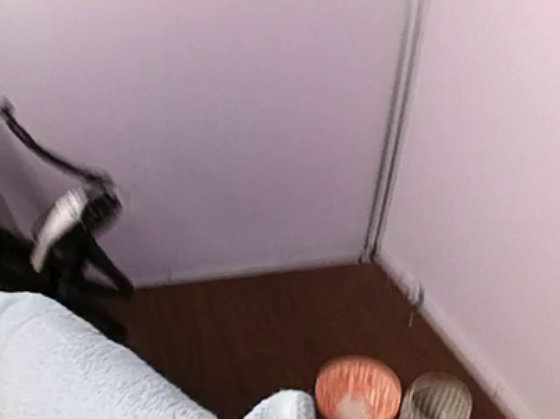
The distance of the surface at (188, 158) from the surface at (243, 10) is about twenty-eight centimetres.
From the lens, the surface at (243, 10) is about seventy-four centimetres away.
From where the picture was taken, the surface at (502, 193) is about sixty-seven centimetres away.
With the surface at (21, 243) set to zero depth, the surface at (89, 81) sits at thirty-one centimetres.
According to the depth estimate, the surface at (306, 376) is sixty-seven centimetres from the camera.
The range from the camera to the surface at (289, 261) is ninety-four centimetres.
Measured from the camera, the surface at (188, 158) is eighty-three centimetres away.
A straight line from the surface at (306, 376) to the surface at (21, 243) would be forty-five centimetres long.
